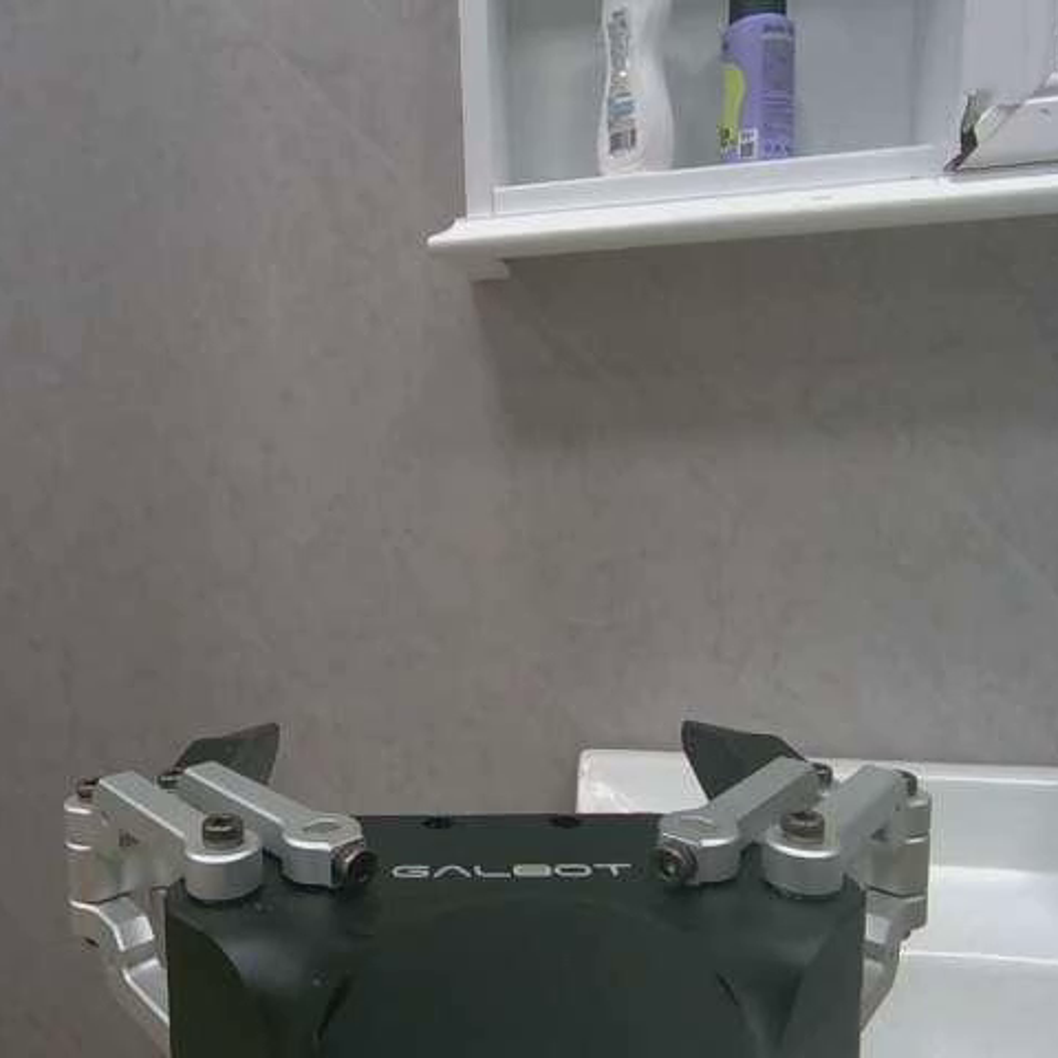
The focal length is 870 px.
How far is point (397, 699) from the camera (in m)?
0.72
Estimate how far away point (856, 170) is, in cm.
48.3
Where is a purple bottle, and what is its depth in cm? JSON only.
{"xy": [759, 42], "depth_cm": 52.4}
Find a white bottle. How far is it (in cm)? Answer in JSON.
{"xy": [638, 115], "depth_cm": 52.2}
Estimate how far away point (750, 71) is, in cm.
52.7
